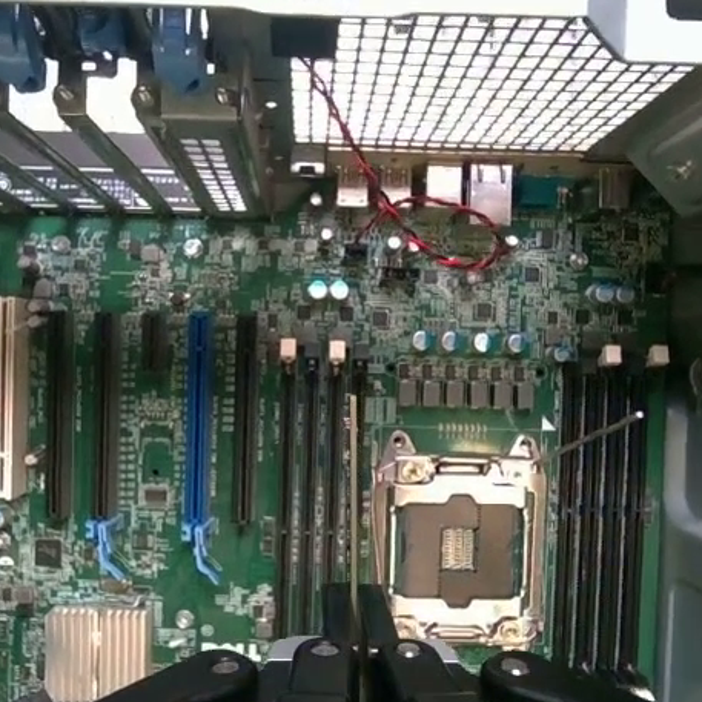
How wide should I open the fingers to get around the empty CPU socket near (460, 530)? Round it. 7 cm
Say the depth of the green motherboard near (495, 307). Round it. 27 cm
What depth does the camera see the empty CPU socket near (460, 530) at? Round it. 27 cm
